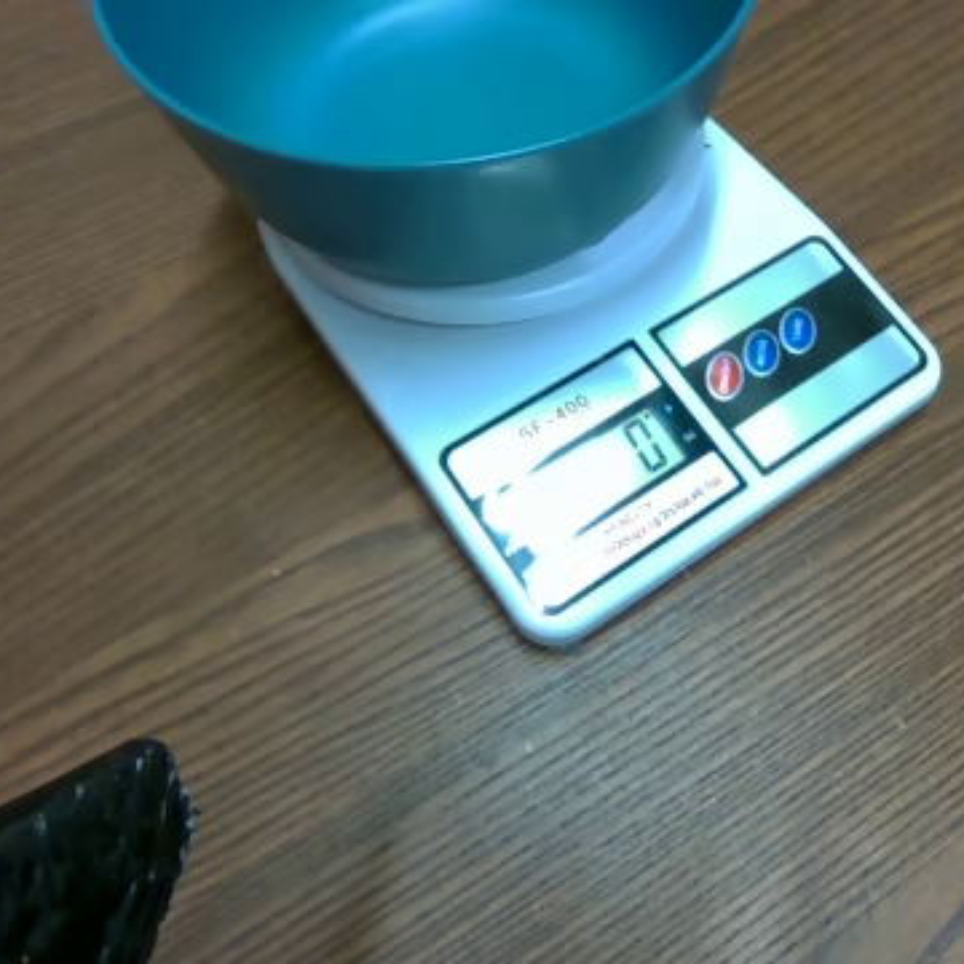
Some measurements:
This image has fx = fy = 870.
Is the gripper pointing at the scale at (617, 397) tightly enough, meaning within 4 cm? Return JSON.
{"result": true}
Right or left: which way to slide the gripper toward the blue bowl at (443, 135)? Return JSON.
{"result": "left"}
Would the gripper still be short of the blue bowl after advancing 50 cm in the direction it points? Return JSON.
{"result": false}
How far ahead, along the approach direction, is the scale from the gripper fingers? [centimetres] Return JSON.
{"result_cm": 16.4}
